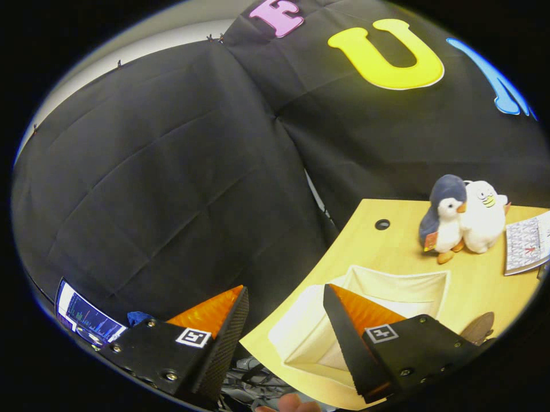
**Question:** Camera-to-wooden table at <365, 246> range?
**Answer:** around 53.9 cm

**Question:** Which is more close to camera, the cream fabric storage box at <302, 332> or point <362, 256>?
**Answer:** the cream fabric storage box at <302, 332>

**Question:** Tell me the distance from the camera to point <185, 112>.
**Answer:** around 61.0 cm

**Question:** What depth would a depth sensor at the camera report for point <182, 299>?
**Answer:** around 65.2 cm

